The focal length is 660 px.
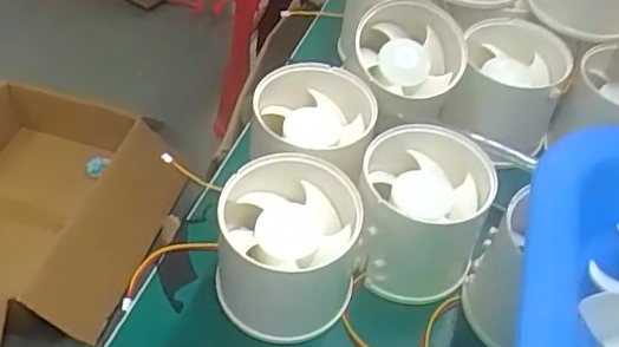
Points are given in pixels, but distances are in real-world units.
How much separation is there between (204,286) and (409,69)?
0.13 m

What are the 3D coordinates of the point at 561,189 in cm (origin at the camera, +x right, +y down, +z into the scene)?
(7.4, 0.5, 19.4)

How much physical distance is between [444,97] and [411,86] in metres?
0.02

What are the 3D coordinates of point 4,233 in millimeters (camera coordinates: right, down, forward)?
(-546, 107, 1176)

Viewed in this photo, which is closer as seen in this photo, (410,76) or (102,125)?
(410,76)

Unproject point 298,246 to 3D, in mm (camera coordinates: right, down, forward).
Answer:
(-4, 27, 242)

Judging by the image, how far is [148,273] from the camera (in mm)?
273

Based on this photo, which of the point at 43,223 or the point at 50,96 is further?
the point at 50,96

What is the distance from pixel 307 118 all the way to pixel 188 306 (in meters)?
0.10

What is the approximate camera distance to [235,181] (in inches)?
9.68

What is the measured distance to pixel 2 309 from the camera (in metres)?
0.95

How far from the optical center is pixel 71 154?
1.29m

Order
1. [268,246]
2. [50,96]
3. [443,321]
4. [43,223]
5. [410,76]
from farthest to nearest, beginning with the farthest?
1. [50,96]
2. [43,223]
3. [410,76]
4. [443,321]
5. [268,246]

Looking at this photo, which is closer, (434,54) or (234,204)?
(234,204)

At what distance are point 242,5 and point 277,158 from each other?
3.506 feet

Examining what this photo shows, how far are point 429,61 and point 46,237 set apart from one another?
99.5cm

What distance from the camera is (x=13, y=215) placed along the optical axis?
1.16 metres

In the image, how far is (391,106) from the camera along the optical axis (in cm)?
29.6

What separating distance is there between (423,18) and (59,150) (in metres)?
1.13

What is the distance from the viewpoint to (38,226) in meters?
1.13

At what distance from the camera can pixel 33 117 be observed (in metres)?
1.30

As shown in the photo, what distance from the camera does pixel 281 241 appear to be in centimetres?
24.5

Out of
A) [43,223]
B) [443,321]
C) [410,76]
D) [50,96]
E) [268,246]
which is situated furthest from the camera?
[50,96]
